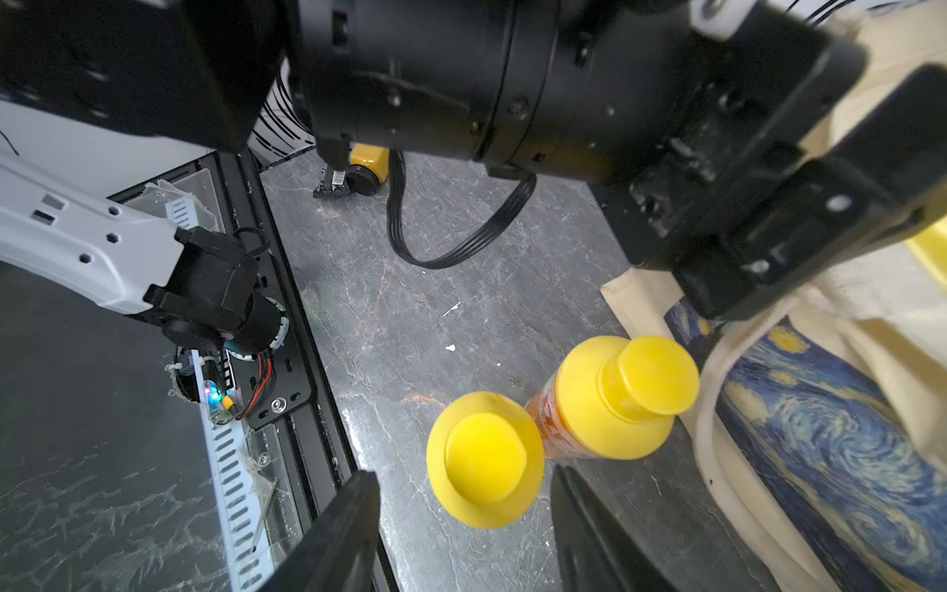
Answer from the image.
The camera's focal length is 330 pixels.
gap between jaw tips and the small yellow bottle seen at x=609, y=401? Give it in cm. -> 7.4
